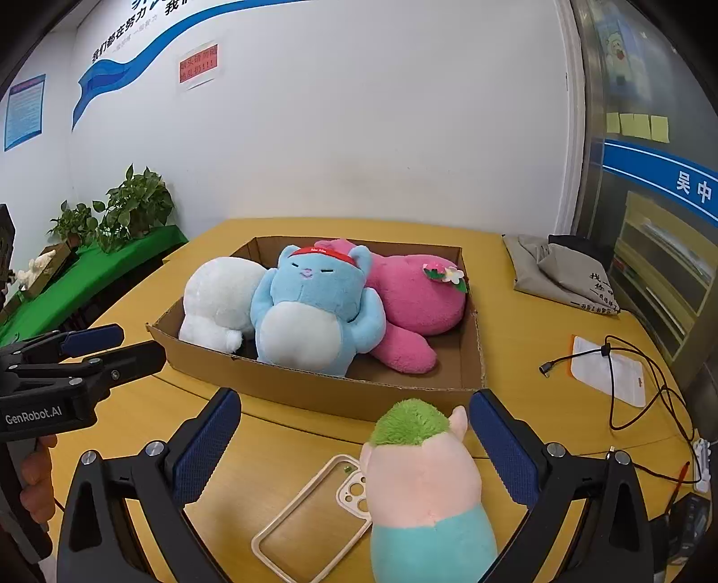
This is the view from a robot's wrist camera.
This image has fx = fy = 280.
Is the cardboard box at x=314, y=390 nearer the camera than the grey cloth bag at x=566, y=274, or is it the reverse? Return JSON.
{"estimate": "cardboard box"}
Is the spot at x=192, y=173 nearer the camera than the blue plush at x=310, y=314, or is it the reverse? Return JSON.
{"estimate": "blue plush at x=310, y=314"}
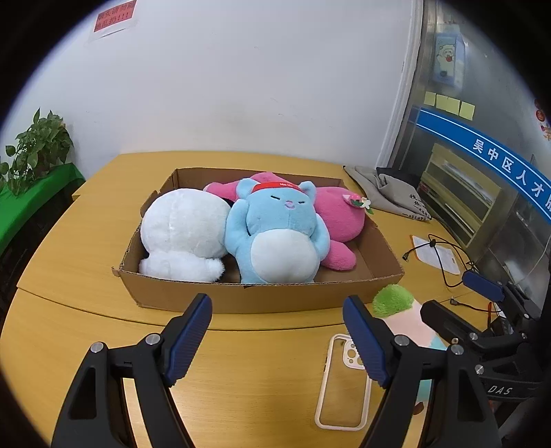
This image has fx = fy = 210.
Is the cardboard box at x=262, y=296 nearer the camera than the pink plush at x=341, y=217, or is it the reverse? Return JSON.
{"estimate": "cardboard box"}
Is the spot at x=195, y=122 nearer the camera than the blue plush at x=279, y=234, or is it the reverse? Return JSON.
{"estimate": "blue plush at x=279, y=234"}
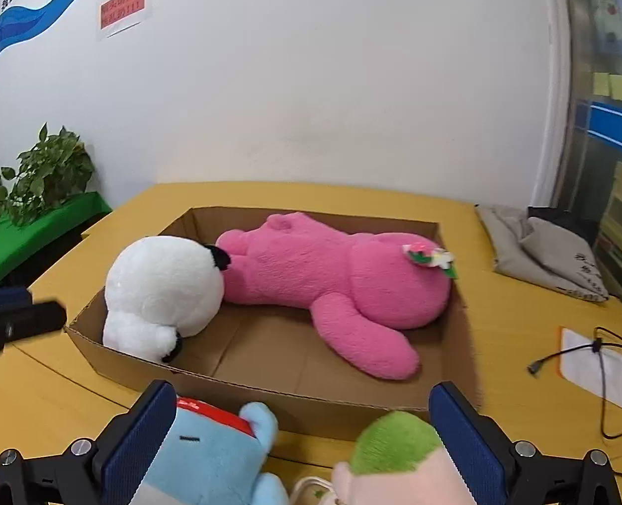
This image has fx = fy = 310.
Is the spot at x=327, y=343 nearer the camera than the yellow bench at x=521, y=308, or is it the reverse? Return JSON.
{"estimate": "spot at x=327, y=343"}
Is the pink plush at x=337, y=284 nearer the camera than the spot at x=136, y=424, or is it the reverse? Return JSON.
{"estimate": "spot at x=136, y=424"}
